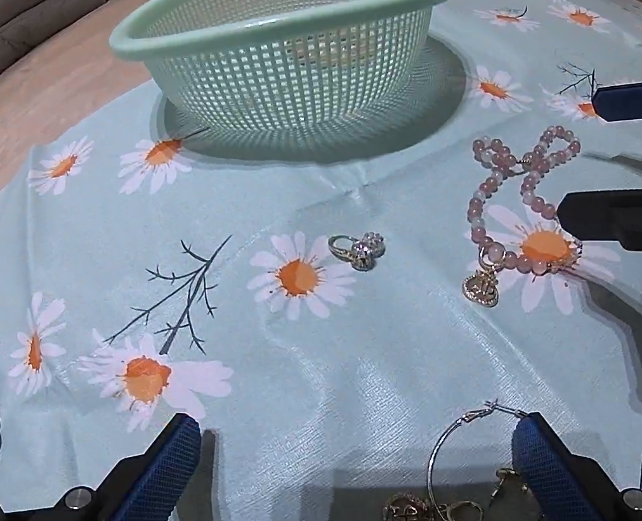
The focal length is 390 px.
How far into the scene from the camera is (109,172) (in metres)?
0.22

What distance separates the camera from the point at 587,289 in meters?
0.13

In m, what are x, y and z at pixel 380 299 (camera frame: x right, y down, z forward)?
(0.022, 0.014, 0.142)

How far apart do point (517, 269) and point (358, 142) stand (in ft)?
0.34

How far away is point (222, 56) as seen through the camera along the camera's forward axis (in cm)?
14.8

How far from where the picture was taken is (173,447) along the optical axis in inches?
3.77

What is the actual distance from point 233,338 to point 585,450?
0.435 ft

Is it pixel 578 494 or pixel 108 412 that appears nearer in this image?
pixel 578 494

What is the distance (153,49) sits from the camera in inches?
5.64

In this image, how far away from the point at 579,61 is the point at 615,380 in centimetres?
26.6

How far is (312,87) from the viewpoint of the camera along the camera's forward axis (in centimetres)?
17.3

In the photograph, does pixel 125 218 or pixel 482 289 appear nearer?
pixel 482 289

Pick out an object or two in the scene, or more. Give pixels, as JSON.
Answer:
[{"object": "crystal ring", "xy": [361, 249]}, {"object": "pink bead necklace", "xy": [516, 199]}, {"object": "mint green mesh basket", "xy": [285, 64]}]

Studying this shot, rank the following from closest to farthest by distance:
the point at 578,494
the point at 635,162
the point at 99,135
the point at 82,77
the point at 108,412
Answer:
1. the point at 578,494
2. the point at 108,412
3. the point at 635,162
4. the point at 99,135
5. the point at 82,77

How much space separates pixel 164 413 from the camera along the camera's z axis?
12.8 centimetres

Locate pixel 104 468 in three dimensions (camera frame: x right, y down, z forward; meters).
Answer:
(-0.085, 0.076, 0.117)

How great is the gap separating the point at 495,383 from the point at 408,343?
0.03 meters

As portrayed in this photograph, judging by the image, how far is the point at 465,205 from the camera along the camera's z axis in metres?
0.17
